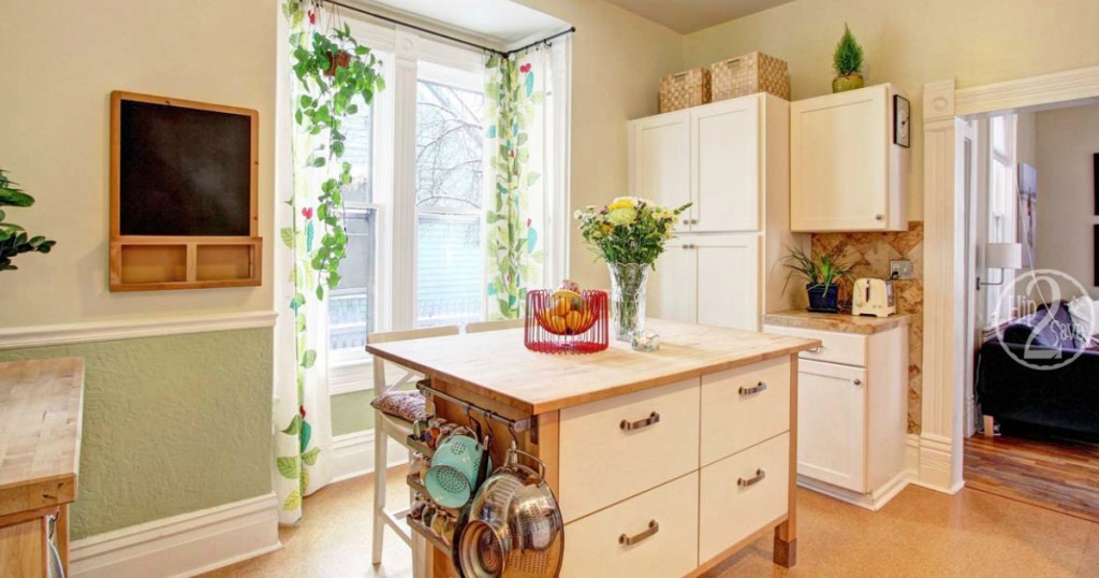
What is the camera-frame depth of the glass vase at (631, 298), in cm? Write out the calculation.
Edges: (630, 264), (628, 343)
Actual size across the view ≈ 27.8 cm
Size in the image = √((630 − 628)² + (343 − 264)²) = 79 px
Focal length ≈ 600 px
Depth = focal length × actual size / size in the image = 600 × 27.8 / 79 = 211.1 cm
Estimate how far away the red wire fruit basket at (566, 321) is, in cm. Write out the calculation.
Edges: (524, 321), (610, 321)
Actual size across the view ≈ 28.0 cm
Size in the image = 610 − 524 = 86 px
Depth = focal length × actual size / size in the image = 600 × 28.0 / 86 = 195.3 cm
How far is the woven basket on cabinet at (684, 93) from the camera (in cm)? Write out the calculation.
Edges: (658, 95), (710, 84)
Actual size across the view ≈ 32.8 cm
Size in the image = √((710 − 658)² + (95 − 84)²) = 53 px
Depth = focal length × actual size / size in the image = 600 × 32.8 / 53 = 371.3 cm
